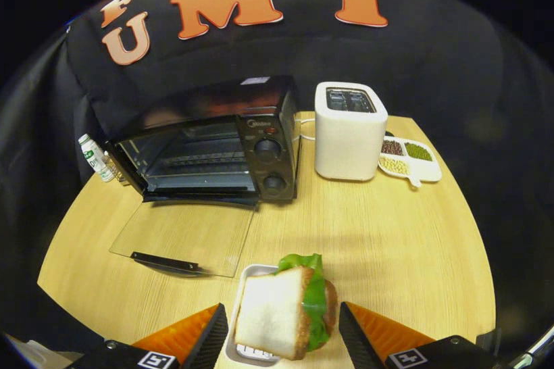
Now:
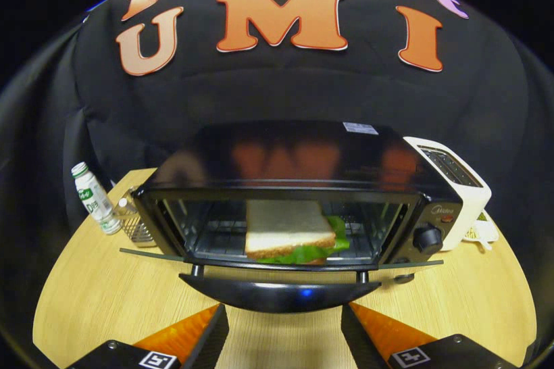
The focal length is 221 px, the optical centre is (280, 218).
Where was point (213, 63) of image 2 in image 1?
[180, 48]
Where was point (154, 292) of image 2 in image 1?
[126, 212]
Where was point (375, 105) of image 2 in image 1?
[323, 62]
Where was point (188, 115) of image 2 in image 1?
[169, 89]
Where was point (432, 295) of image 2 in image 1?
[325, 217]
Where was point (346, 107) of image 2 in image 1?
[294, 66]
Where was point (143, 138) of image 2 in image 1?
[139, 110]
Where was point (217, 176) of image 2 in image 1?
[140, 127]
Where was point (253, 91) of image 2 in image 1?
[214, 64]
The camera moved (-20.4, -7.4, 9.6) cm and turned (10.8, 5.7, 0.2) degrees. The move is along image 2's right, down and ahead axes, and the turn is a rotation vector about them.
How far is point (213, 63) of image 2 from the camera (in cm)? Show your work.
Same point in image 1: (180, 48)
Lens distortion: too large to triangulate
Depth ≈ 45.6 cm
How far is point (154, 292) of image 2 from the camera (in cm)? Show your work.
Same point in image 1: (126, 212)
Lens distortion: too large to triangulate
Depth ≈ 29.6 cm
